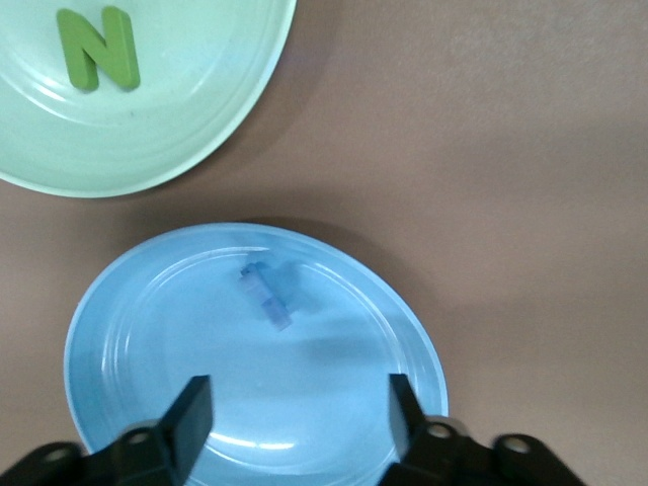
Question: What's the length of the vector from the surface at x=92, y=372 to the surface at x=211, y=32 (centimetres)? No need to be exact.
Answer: 18 cm

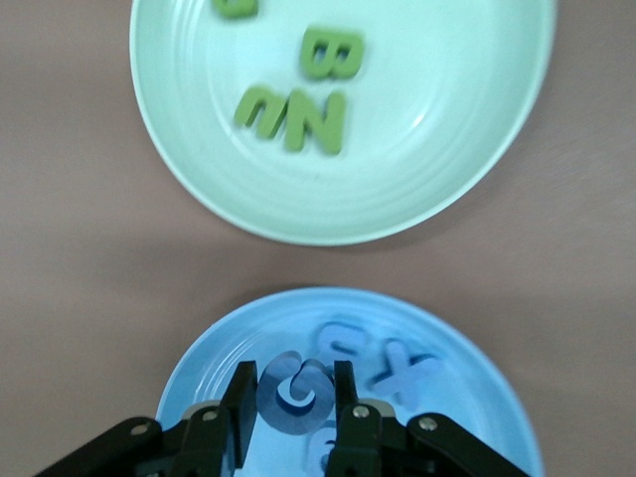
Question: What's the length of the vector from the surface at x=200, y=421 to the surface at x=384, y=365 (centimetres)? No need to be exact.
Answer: 12 cm

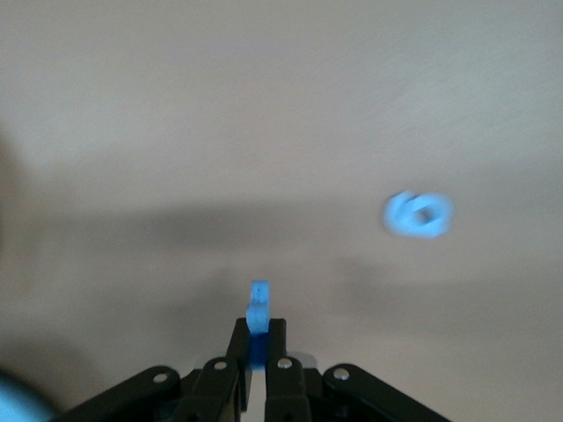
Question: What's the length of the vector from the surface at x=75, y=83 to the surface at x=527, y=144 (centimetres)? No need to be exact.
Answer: 28 cm

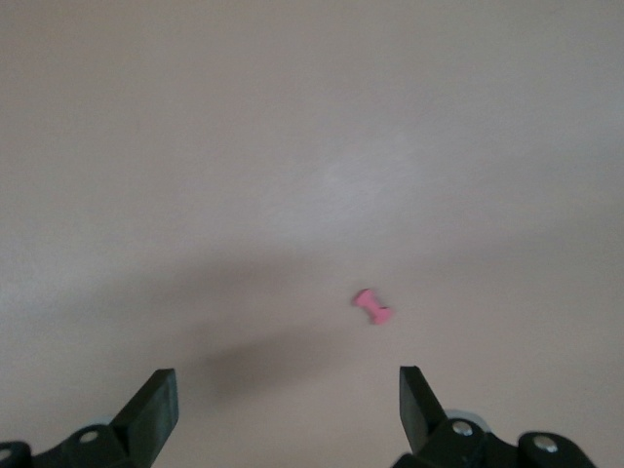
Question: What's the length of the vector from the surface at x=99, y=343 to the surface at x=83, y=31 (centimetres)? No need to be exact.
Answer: 25 cm

